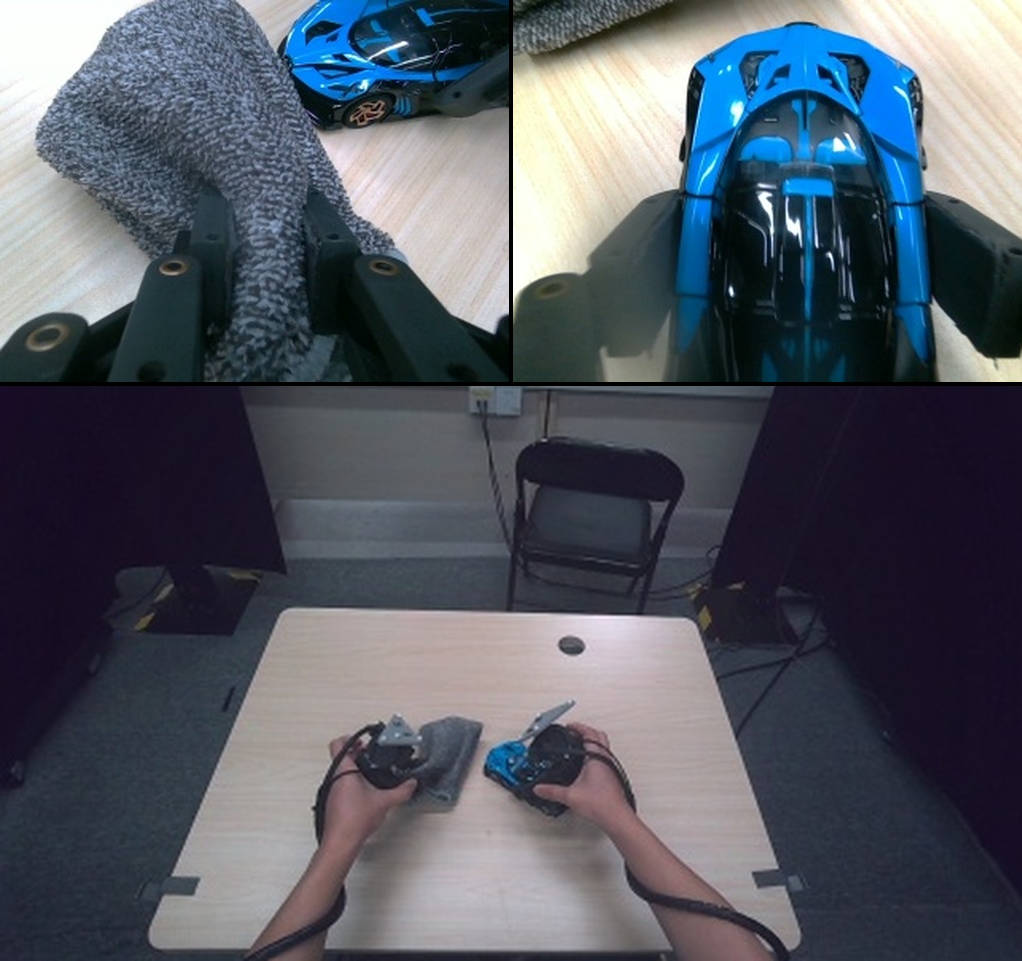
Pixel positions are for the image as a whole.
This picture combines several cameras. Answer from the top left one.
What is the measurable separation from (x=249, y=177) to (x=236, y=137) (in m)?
0.011

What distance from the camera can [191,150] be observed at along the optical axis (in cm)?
9.1

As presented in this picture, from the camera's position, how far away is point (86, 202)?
136 mm

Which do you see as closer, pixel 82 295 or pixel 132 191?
pixel 132 191

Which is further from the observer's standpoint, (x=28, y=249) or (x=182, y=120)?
(x=28, y=249)

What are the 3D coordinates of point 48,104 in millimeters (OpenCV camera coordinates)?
(-98, -42, 157)

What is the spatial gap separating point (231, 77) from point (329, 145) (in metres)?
0.080

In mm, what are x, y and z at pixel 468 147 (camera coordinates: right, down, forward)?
(103, -21, 175)

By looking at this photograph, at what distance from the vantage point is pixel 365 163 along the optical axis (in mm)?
163

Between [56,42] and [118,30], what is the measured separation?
10.3cm

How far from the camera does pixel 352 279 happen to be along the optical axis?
0.237 feet

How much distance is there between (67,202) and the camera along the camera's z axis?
13.5 cm

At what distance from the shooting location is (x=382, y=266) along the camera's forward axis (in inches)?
2.88

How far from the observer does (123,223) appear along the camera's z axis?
0.119 metres

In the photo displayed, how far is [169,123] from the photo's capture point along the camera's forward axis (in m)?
0.090

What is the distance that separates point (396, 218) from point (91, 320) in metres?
0.127

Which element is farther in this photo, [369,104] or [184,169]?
[369,104]
